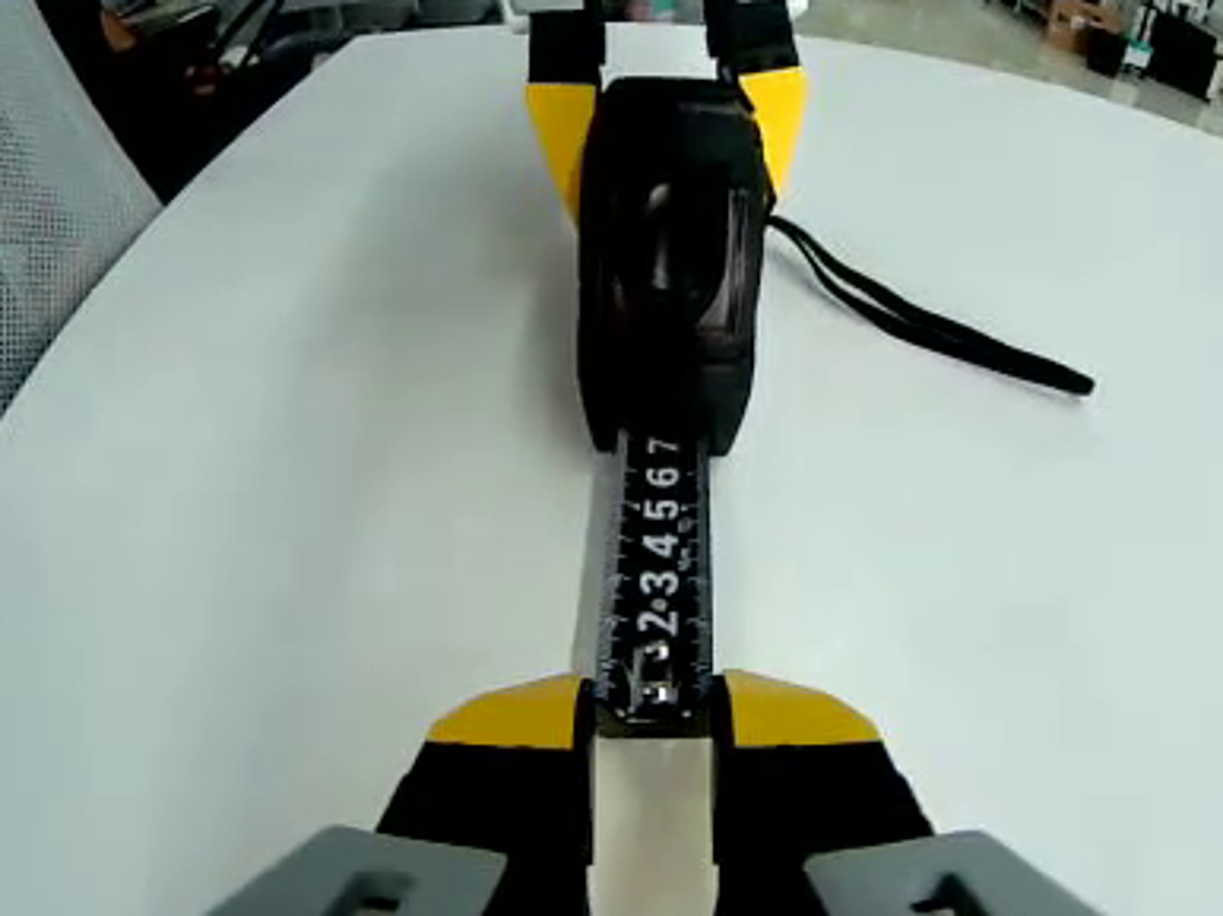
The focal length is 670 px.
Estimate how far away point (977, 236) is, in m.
0.281
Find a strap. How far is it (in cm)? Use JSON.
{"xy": [863, 293], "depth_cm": 23.7}
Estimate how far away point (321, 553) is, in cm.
15.4
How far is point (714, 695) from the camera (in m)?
0.108
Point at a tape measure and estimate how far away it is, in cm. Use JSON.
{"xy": [654, 670], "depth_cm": 11.9}
